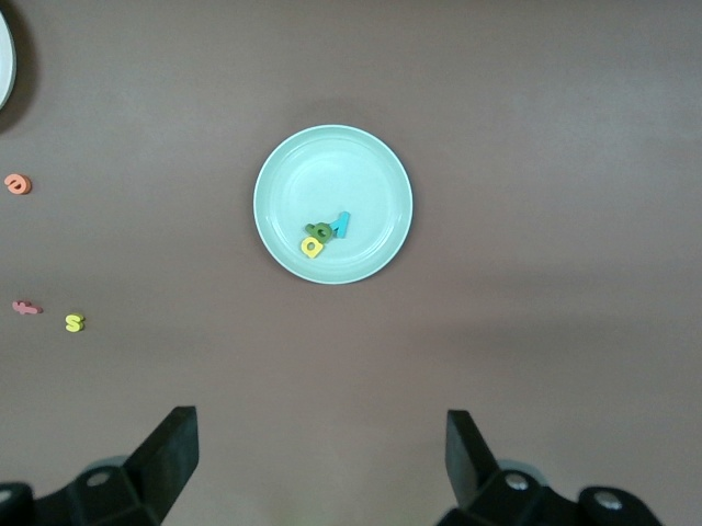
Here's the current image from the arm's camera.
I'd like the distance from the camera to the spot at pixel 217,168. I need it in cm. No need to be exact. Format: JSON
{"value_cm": 55}
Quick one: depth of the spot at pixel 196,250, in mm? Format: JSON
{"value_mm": 567}
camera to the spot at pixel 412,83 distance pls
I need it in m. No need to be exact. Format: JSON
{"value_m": 0.52}
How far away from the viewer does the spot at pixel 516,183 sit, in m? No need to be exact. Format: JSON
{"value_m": 0.55}
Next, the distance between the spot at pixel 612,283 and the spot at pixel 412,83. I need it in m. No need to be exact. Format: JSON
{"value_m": 0.38}
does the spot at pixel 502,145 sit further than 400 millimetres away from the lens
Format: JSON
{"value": true}
